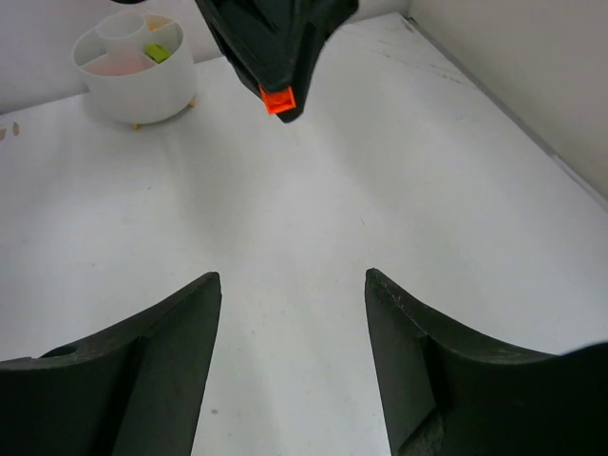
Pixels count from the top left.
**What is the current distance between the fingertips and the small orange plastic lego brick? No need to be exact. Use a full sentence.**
The straight-line distance between the gripper tips and the small orange plastic lego brick is 10cm.

